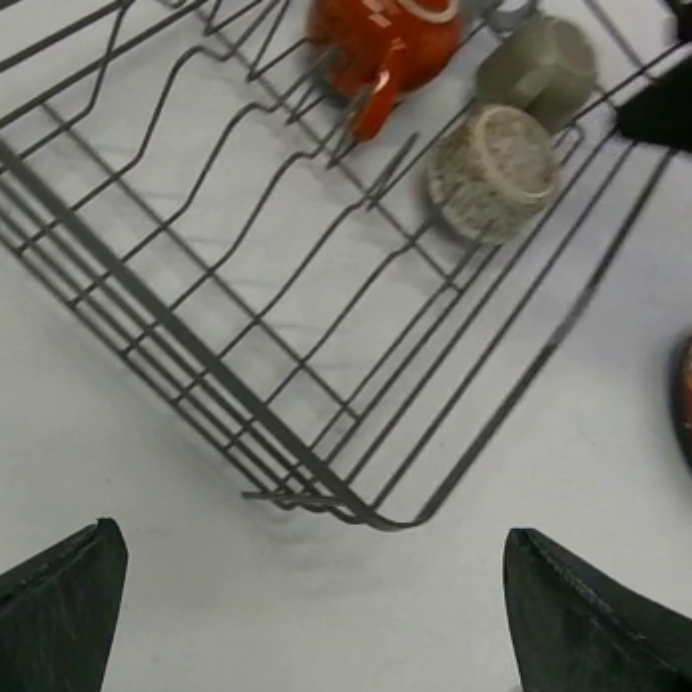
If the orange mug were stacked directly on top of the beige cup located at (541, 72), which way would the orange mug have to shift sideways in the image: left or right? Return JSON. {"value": "right"}
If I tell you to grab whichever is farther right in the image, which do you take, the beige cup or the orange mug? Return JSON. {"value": "the beige cup"}
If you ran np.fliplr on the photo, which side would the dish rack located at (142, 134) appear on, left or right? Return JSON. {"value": "right"}
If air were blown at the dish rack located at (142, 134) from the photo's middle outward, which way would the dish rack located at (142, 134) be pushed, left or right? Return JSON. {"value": "left"}
